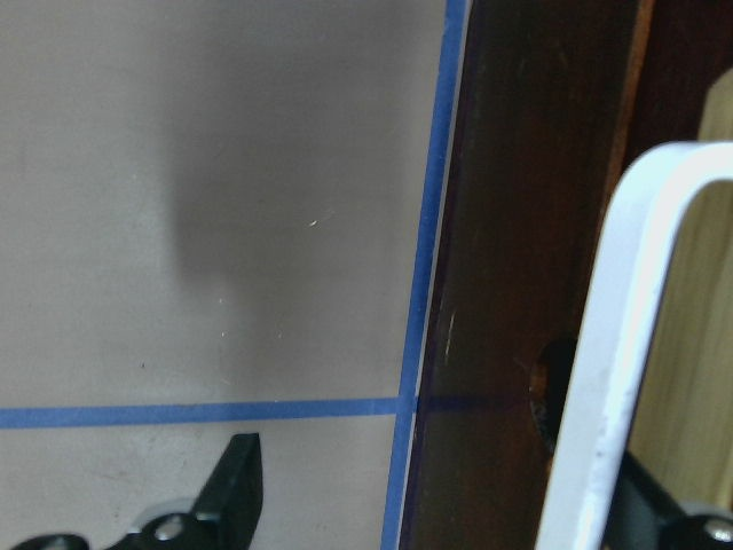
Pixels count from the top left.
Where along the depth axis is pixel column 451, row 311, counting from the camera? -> 260 millimetres
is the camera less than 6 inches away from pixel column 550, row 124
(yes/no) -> no
